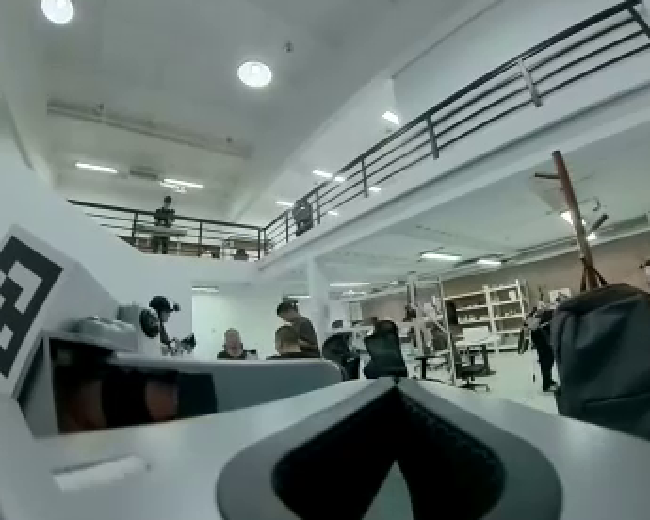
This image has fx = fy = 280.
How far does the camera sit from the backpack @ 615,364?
44.4 centimeters
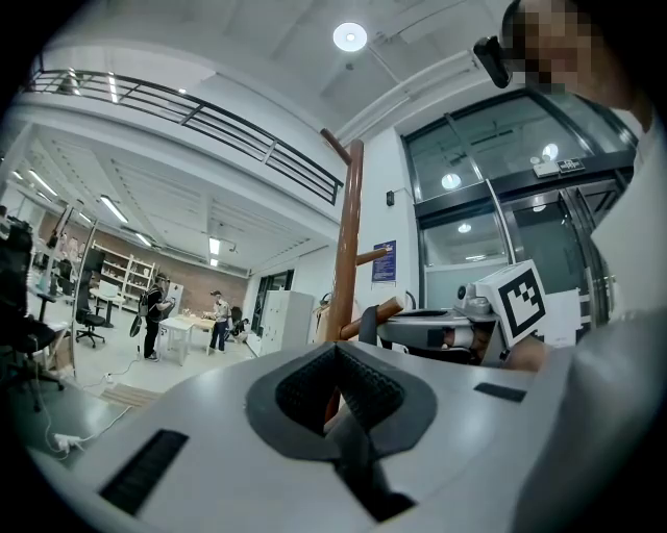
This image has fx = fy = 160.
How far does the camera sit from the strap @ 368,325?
16.6 centimeters
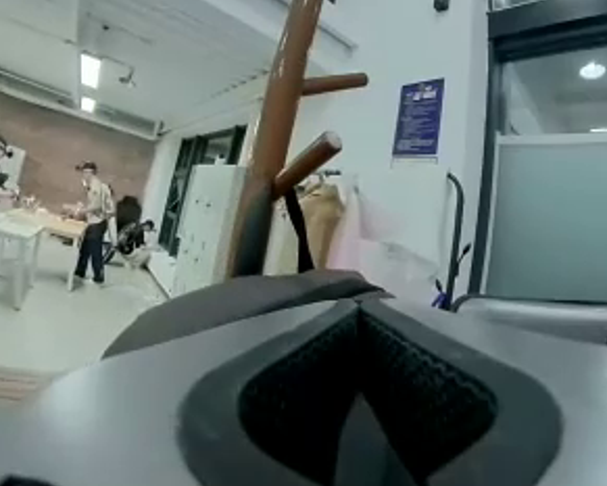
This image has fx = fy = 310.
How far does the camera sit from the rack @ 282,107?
26.9 centimeters
